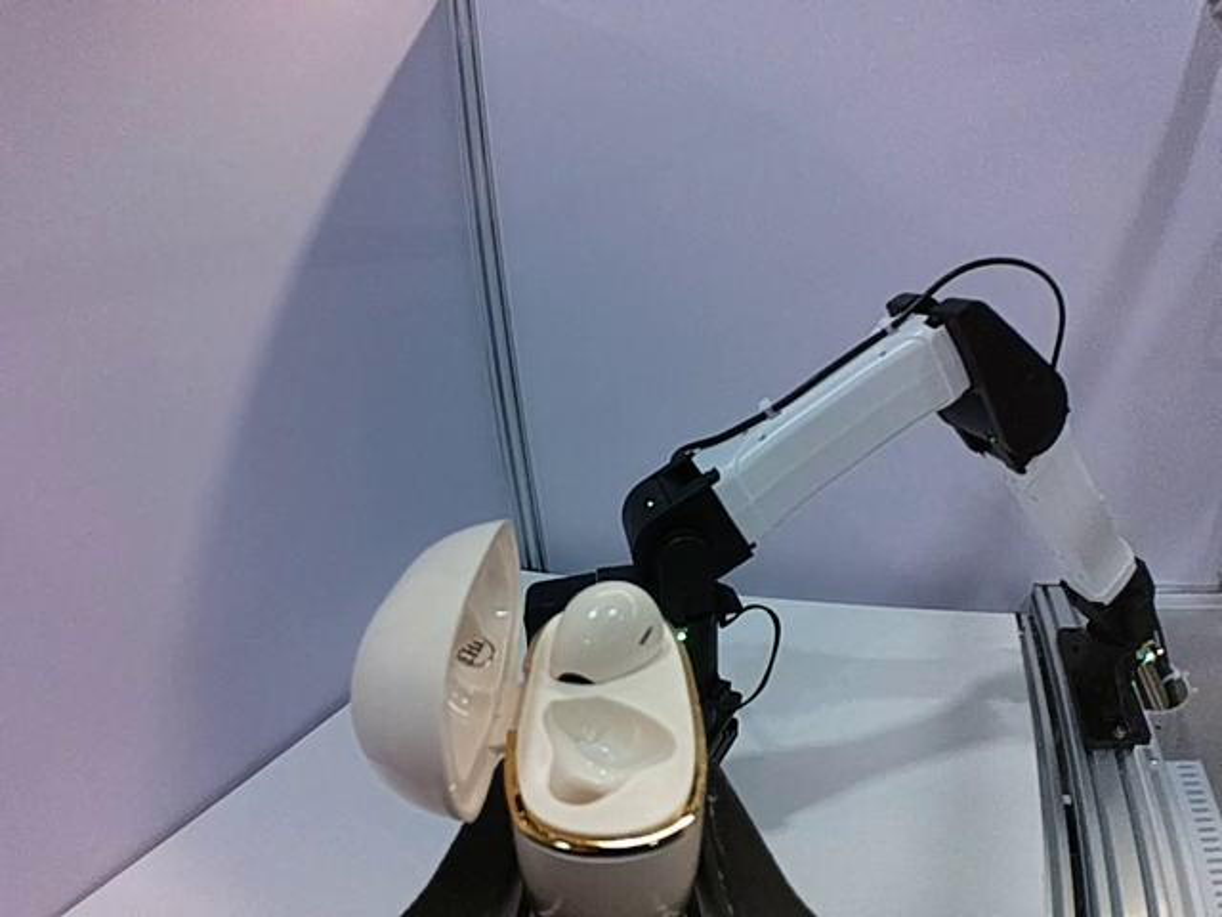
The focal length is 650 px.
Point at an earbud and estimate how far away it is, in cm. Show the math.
Location: (613, 629)
Endpoints: (557, 625), (663, 643)
Apparent size = sqrt((663 - 557)^2 + (643 - 625)^2) = 108 px
Actual size: about 1.4 cm
Distance = focal length * actual size / apparent size = 650 * 1.4 / 108 = 8.4 cm
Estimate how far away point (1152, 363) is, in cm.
56.3
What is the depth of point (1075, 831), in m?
0.351
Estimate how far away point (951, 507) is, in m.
0.724
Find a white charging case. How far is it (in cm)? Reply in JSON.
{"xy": [604, 759], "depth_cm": 6.9}
